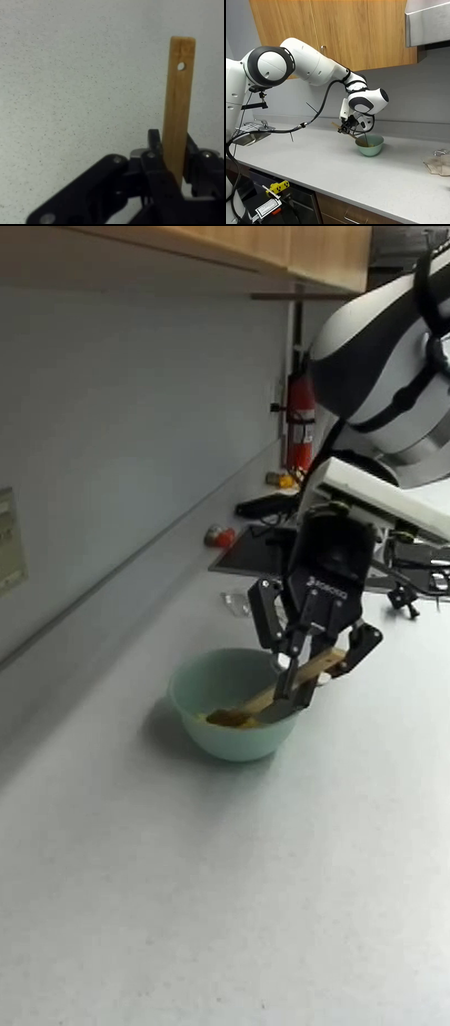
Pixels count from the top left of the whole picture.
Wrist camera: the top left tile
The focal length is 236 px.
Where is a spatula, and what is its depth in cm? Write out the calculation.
Pixel: (178, 94)
Edges: (164, 110), (188, 112)
Span in pixels = √((188 − 164)² + (112 − 110)²) = 24 px
Physical span ≈ 1.4 cm
Depth = focal length × physical span ÷ span in pixels = 236 × 1.4 ÷ 24 = 13.8 cm
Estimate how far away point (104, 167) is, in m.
0.11
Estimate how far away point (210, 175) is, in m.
0.10
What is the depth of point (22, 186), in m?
0.27
